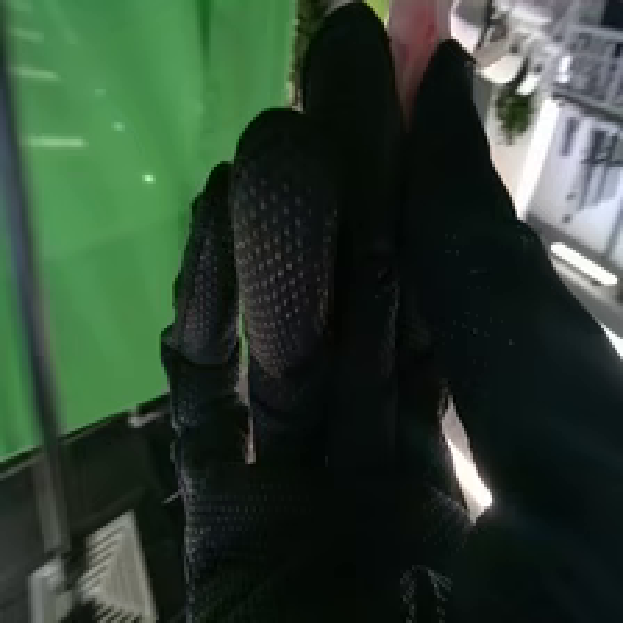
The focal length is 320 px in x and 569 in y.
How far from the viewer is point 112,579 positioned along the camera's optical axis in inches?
66.84

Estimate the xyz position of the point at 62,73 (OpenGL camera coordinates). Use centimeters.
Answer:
(-67.2, 35.4, -83.1)

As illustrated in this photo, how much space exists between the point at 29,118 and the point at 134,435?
1.634 m

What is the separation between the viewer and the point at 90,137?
2.982 ft

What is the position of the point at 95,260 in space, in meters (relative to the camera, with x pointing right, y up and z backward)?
(-0.709, 0.090, -1.012)

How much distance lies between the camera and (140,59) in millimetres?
928

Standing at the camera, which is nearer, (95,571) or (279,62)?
(279,62)

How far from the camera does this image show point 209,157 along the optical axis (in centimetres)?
113.6

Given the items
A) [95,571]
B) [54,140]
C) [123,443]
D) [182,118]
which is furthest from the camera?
[123,443]

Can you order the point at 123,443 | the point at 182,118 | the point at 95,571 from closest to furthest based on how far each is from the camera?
the point at 182,118 → the point at 95,571 → the point at 123,443

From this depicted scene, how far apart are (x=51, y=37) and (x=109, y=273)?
1.351 ft

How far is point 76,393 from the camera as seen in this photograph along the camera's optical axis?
108.9 cm

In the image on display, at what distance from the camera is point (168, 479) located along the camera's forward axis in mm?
2141

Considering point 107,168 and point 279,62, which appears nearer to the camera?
point 107,168

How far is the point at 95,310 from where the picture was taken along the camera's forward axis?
3.460 feet

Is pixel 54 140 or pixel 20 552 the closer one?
pixel 54 140

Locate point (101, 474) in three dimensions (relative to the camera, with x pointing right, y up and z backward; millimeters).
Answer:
(-1349, -589, -1974)

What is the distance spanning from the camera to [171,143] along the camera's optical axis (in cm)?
104.8

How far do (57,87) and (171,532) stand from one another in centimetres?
161.2

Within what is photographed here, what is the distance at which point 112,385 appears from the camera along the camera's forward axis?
45.83 inches

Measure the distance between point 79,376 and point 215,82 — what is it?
744mm

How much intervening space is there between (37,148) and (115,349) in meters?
0.439

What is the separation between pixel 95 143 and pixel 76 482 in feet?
5.186
